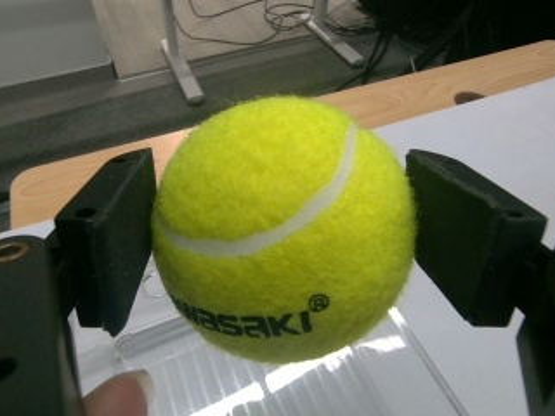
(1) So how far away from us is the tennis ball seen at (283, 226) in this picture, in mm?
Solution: roughly 64 mm
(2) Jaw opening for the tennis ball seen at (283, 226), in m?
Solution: roughly 0.055 m
